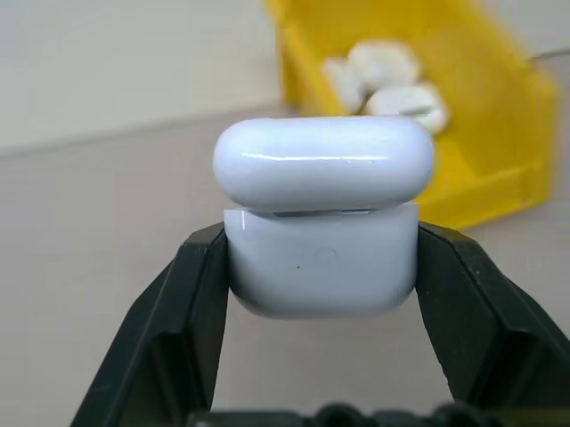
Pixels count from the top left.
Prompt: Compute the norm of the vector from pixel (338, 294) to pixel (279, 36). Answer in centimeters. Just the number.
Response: 15.2

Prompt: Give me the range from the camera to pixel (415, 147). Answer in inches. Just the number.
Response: 2.9

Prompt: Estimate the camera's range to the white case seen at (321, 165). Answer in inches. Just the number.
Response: 2.9

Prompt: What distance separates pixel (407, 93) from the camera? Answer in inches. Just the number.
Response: 8.5

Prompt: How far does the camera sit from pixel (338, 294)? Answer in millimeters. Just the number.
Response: 85

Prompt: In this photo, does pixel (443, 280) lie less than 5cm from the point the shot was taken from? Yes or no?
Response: no

